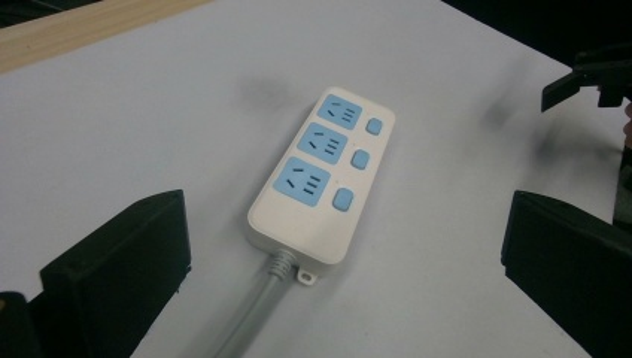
The point at column 343, row 278 and the power strip at pixel column 321, row 191 sit about 6.5 cm from each other.
In the real scene, the point at column 367, row 154 and the point at column 611, row 167 are separated by 31.6 cm, point to point.
The range from the camera to the power strip at pixel column 321, row 191 is 23.6 cm.
The distance between the lens and the point at column 52, row 93 is 27.4 cm.
In the depth comparison of the point at column 367, row 154 and the point at column 611, row 167, the closer one is the point at column 367, row 154.
